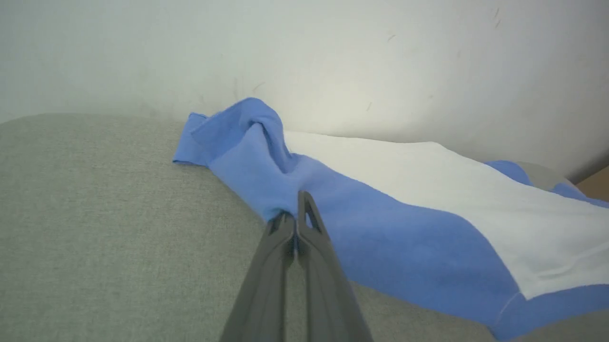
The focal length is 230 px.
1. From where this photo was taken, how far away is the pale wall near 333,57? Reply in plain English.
The estimated depth of the pale wall near 333,57 from the camera is 38 centimeters.
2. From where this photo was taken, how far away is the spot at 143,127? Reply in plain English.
The estimated depth of the spot at 143,127 from the camera is 31 centimeters.
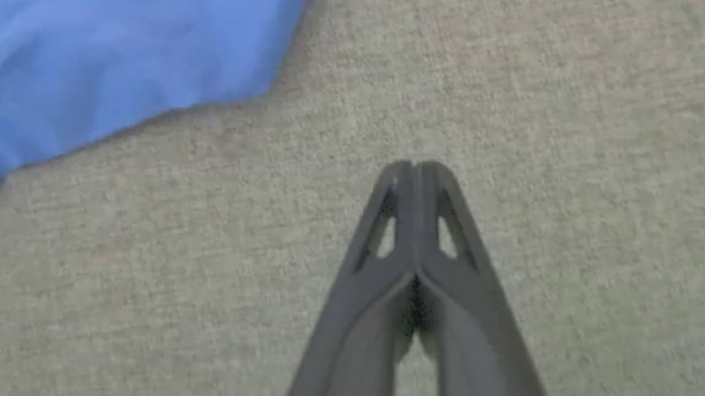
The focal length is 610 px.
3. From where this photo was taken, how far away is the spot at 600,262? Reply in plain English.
The estimated depth of the spot at 600,262 from the camera is 13 centimeters.
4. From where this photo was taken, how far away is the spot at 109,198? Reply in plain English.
The estimated depth of the spot at 109,198 from the camera is 16 centimeters.
